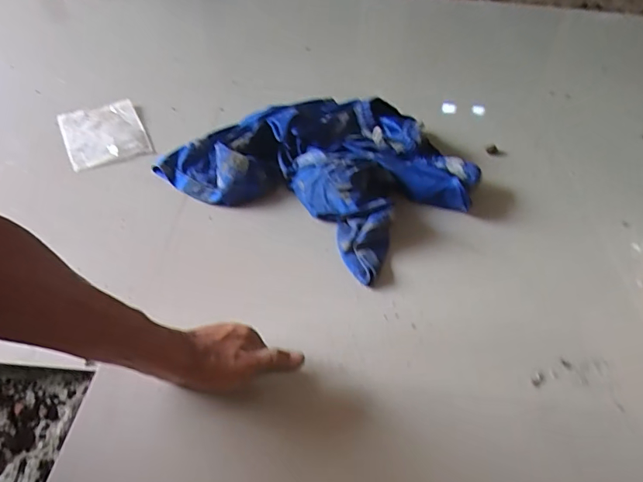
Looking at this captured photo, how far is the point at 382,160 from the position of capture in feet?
2.228

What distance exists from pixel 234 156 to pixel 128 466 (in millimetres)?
408

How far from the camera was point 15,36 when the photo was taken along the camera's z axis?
1.153 metres

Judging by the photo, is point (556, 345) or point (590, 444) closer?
point (590, 444)

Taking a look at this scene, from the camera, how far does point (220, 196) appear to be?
2.139 feet

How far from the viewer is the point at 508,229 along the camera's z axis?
0.673 meters

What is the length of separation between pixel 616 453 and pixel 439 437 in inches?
7.06

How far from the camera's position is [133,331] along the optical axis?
379 millimetres

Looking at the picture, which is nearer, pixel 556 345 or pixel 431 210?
pixel 556 345

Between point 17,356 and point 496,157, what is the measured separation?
72.9 cm

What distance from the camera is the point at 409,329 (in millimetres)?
526

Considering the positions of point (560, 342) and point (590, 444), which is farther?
point (560, 342)

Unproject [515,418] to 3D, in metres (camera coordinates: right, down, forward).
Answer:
(0.198, 0.181, 0.467)

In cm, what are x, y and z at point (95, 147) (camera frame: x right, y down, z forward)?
(-35.9, -14.8, 72.5)

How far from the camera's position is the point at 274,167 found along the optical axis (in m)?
0.687

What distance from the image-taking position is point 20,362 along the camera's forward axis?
469mm

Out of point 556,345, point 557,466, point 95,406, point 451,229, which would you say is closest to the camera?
point 95,406

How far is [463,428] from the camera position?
1.497ft

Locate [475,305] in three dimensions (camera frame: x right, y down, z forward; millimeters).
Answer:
(187, 79, 555)

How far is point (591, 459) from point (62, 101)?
51.16 inches

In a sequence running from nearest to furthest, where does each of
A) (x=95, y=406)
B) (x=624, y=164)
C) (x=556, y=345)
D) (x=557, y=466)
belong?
(x=95, y=406) → (x=557, y=466) → (x=556, y=345) → (x=624, y=164)

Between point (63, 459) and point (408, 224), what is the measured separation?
47.2 centimetres

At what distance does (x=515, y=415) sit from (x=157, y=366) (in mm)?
354
